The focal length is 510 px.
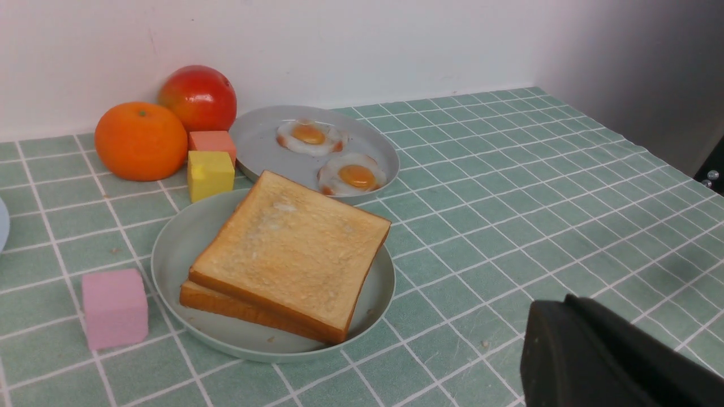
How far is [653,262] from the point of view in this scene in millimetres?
552

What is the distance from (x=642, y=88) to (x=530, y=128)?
23.41 inches

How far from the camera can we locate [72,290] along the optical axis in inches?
13.85

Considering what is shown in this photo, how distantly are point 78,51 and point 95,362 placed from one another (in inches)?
11.73

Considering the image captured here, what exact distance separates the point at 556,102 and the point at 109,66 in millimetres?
734

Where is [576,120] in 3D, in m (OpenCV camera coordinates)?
(0.358, -0.153, 0.872)

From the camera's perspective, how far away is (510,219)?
0.558 meters

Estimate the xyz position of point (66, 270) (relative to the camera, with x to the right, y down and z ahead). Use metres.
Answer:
(-0.212, 0.043, 0.365)

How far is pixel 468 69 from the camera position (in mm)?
805

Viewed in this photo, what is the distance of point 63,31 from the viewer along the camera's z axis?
0.450 meters

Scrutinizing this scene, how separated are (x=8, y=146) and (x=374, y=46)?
16.58 inches

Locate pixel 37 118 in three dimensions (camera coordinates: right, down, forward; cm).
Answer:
(-30.6, -8.6, 47.9)

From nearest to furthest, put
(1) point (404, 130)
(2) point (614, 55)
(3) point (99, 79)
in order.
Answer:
(3) point (99, 79) < (1) point (404, 130) < (2) point (614, 55)

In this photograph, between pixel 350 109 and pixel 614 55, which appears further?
pixel 614 55

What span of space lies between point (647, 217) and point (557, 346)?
62.3 cm

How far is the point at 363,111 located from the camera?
70.0 cm

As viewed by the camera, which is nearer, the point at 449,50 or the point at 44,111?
the point at 44,111

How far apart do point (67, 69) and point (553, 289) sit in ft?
1.608

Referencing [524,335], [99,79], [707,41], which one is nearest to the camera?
[524,335]

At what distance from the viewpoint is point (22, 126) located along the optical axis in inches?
18.70

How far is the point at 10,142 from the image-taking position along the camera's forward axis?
0.467 meters

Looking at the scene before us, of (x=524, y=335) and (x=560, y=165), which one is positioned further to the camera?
(x=560, y=165)

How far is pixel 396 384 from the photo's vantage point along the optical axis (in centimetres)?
34.8
